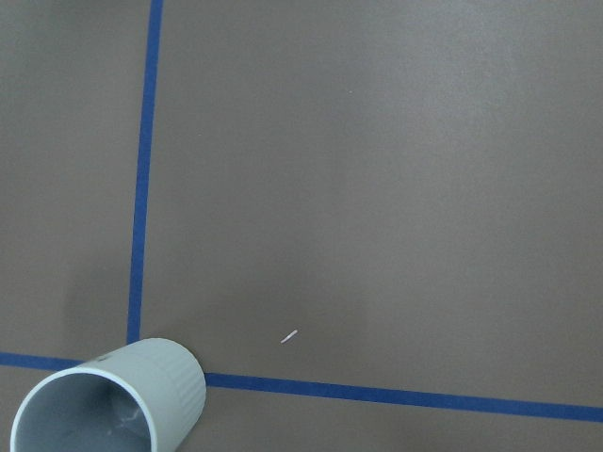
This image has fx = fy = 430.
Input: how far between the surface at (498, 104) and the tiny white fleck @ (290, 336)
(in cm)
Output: Just about 22.9 cm.
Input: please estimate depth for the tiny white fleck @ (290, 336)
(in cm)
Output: That's 32.3 cm.
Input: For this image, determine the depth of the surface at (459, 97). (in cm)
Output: The camera is 31.9 cm from the surface at (459, 97).
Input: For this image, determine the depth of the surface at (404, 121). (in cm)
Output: It's 32.2 cm away.
